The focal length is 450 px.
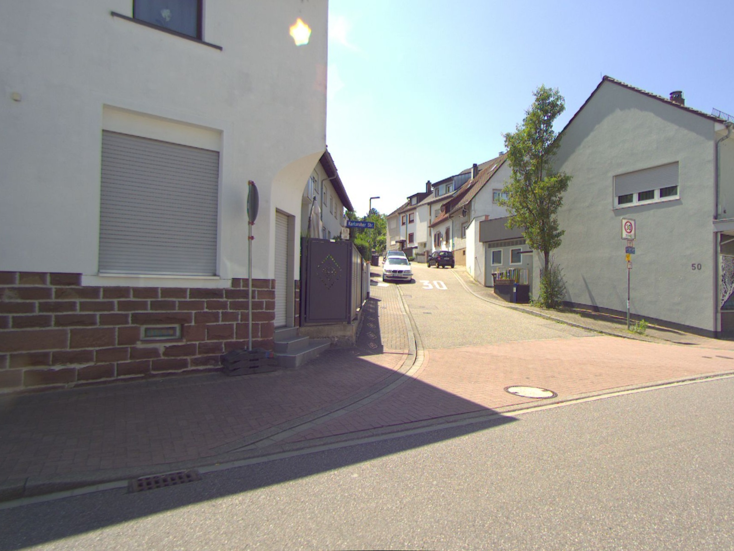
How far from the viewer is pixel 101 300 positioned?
6.61 meters

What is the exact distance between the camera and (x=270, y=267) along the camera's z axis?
8.53m

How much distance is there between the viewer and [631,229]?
13884 millimetres

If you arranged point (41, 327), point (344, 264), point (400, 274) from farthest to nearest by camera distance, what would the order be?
point (400, 274) → point (344, 264) → point (41, 327)

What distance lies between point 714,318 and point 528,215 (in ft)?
24.2

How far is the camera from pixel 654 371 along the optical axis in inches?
312

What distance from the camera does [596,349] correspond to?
1008 cm

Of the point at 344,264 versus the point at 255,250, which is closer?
the point at 255,250

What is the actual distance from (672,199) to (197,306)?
15.7 m

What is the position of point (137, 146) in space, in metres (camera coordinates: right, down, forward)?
(-3.50, -1.89, 7.07)

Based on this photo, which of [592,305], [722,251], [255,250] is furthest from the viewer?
[592,305]

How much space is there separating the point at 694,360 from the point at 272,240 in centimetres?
895

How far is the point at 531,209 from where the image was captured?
60.9 ft

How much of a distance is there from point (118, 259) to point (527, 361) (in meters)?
7.28

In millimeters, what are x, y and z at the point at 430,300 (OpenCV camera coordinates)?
(2560, 953, 17925)

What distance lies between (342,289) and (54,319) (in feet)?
17.3

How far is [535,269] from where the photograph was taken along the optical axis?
20510 millimetres

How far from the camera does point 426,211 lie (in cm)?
6257

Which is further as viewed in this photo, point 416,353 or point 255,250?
point 416,353

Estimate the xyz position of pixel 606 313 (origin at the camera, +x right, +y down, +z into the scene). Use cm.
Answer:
(889, 136, 1636)

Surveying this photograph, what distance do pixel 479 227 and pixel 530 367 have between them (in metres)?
19.4

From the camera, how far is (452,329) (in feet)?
39.8

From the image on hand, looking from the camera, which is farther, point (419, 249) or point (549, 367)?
point (419, 249)
